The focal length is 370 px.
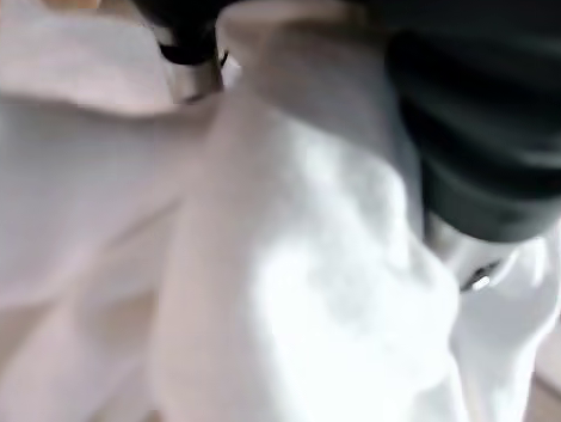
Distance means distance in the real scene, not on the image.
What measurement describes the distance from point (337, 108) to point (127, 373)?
0.227 ft

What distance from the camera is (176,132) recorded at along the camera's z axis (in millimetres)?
83

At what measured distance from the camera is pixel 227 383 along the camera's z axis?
7.0 centimetres

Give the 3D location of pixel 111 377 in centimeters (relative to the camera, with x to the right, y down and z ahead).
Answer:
(-3.5, 3.5, 7.8)

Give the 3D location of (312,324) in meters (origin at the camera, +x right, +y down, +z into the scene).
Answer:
(0.007, 0.023, 0.074)

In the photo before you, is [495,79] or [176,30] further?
[176,30]

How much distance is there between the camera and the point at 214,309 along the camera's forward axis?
71 mm

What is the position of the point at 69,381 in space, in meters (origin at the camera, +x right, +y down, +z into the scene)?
(-0.044, 0.036, 0.079)

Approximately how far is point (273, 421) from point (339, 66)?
69 millimetres

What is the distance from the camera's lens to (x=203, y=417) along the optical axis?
0.235ft

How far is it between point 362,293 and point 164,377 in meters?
0.044

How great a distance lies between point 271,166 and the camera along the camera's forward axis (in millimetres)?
74

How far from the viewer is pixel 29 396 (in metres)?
0.081

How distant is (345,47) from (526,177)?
4.1cm

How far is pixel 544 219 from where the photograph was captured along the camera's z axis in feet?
0.221

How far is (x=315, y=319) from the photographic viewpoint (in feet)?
0.245

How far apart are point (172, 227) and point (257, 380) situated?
0.035m

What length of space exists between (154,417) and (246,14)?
83 millimetres

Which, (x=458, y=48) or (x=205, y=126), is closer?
(x=458, y=48)

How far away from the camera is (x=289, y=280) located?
0.238ft
